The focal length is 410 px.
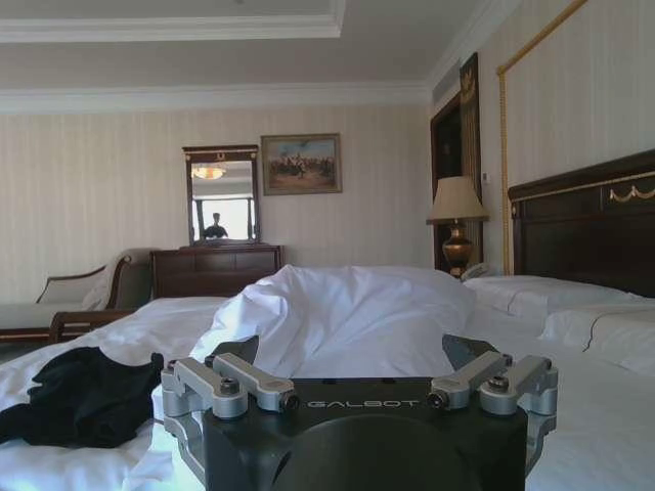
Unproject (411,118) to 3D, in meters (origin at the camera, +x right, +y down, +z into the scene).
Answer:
(0.842, -1.367, 4.114)

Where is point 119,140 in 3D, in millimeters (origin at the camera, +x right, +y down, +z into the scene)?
(-2085, -1101, 3963)

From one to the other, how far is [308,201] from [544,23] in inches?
98.23

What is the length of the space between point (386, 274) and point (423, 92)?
3.60 metres

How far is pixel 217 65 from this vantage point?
3.53 m

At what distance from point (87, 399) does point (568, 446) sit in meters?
0.79

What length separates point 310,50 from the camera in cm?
332.6

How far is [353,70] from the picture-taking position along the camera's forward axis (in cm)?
372.6

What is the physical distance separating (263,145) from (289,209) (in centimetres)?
68.3

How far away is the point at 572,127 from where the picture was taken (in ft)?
6.30

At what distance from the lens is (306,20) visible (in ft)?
9.97

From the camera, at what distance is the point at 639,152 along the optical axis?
1535 mm

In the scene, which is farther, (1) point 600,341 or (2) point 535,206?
(2) point 535,206

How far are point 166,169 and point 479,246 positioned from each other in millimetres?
3021

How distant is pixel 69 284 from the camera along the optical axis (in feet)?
12.71

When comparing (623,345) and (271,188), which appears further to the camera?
(271,188)

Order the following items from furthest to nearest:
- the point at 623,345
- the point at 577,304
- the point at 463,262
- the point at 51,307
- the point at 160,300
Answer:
the point at 51,307
the point at 463,262
the point at 160,300
the point at 577,304
the point at 623,345

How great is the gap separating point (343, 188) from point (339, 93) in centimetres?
96.0

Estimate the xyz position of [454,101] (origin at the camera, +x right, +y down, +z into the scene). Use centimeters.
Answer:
(106.1, -127.2, 340.1)

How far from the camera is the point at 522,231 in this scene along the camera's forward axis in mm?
2312

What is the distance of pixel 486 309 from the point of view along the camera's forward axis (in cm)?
182.8

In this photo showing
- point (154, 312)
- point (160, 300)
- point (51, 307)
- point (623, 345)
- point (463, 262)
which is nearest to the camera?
point (623, 345)

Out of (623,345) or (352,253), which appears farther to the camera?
(352,253)
